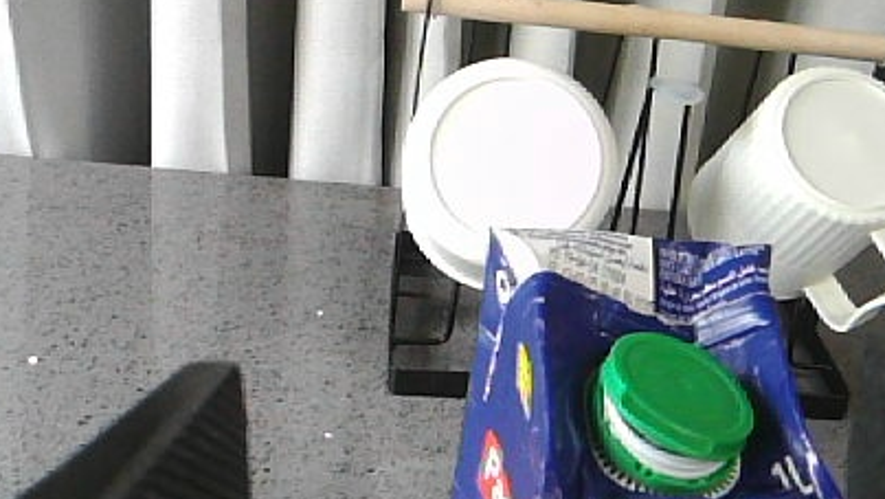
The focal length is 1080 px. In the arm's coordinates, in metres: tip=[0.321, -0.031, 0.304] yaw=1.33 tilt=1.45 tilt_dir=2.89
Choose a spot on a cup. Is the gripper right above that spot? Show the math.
Cup: pixel (820, 176)
Going straight down, the gripper lands: below the picture
Gap right in the picture ≈ 0.128 m
Gap up in the picture ≈ 0.306 m
Picture right, in the arm's axes = (cos(yaw), sin(yaw)) = (cos(1.33), sin(1.33)) = (0.238, 0.971)
Picture up, in the arm's axes = (-sin(yaw), cos(yaw)) = (-0.971, 0.238)
Move = gap right × picture right + gap up × picture up = 0.128 × (0.238, 0.971) + 0.306 × (-0.971, 0.238) = (-0.267, 0.197) m
Goal = tip + move = (0.321, -0.031) + (-0.267, 0.197) = (0.054, 0.166) m
Length of the move = √((-0.267)² + 0.197²) = 0.332 m
Lined up (within 0.02 m)? 0.332 ≥ 0.02, so no
